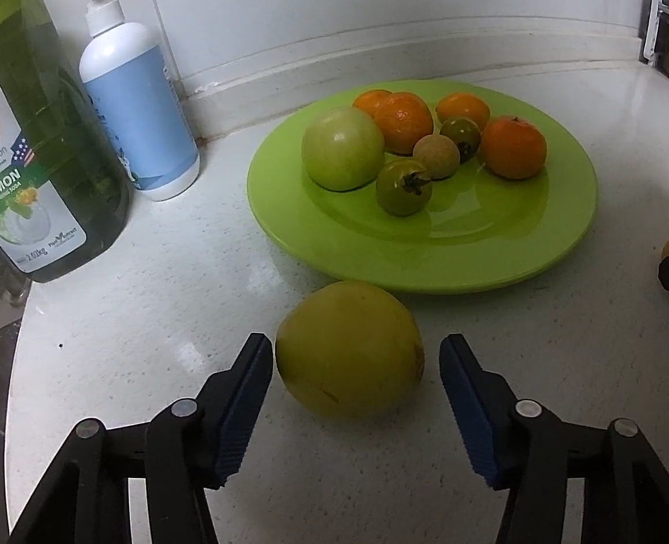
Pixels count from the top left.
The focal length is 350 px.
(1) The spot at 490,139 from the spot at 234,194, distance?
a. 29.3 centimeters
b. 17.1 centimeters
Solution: b
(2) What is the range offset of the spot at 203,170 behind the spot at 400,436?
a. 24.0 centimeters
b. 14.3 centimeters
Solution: b
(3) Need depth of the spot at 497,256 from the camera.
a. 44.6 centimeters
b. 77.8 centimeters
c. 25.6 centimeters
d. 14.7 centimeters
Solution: d
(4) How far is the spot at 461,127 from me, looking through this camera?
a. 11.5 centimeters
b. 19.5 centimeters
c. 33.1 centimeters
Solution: b
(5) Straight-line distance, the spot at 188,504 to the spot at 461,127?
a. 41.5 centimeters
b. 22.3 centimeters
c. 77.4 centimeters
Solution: b
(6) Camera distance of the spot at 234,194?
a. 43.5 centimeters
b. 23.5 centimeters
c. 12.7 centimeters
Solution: b
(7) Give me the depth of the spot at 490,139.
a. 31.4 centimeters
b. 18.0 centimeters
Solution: b
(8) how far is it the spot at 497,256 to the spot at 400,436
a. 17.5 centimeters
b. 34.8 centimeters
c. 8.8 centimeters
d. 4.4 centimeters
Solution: c
